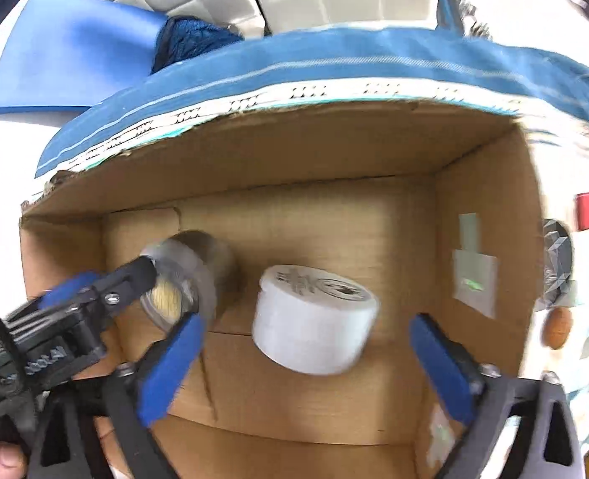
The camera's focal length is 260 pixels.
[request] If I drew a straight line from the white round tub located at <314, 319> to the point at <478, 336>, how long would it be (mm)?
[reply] 85 mm
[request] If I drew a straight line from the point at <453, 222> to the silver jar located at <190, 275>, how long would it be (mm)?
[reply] 162 mm
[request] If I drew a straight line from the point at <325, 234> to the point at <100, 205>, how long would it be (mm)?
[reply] 193 mm
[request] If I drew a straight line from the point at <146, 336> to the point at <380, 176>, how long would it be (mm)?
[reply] 274 mm
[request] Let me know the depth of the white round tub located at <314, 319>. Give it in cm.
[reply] 12.2 cm
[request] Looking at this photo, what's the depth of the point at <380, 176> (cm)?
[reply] 16.5 cm
